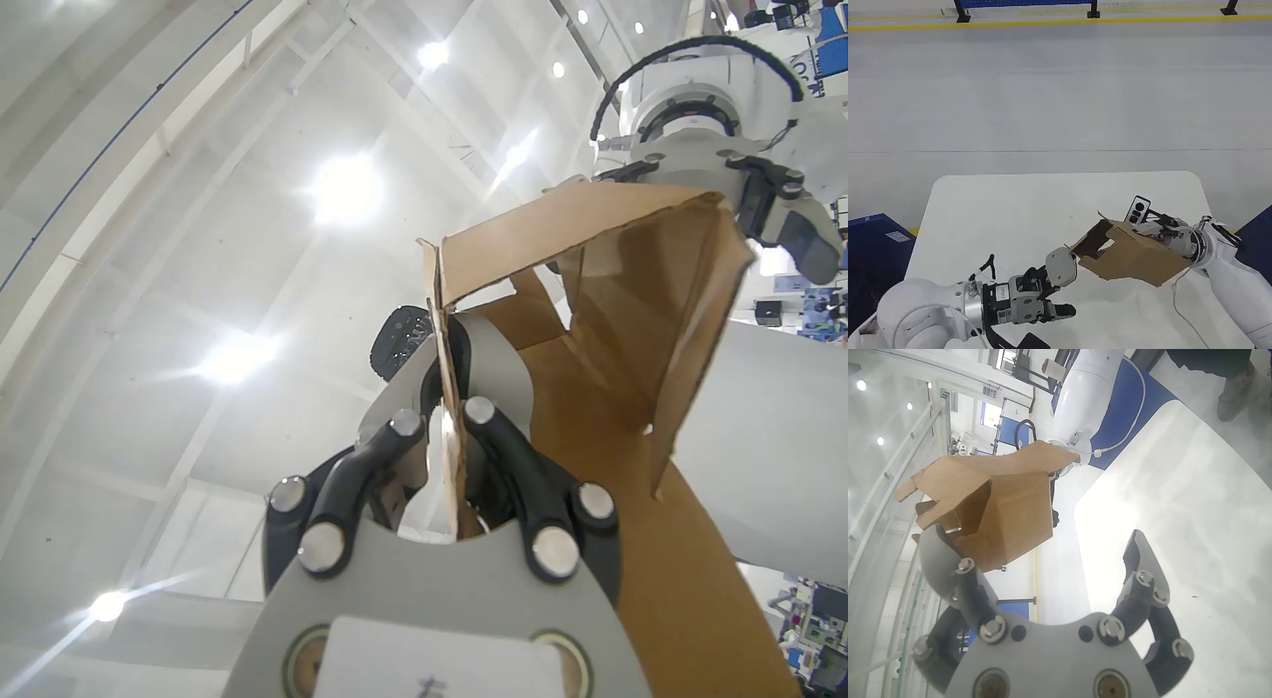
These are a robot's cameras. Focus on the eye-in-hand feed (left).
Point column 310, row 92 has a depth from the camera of 12.2 ft.
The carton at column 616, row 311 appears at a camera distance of 0.5 ft.
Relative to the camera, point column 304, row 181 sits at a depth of 12.4 ft.
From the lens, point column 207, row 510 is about 12.1 ft away.
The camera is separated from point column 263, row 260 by 12.2 ft.
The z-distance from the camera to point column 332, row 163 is 12.7 ft.
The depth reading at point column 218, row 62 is 10.3 ft.
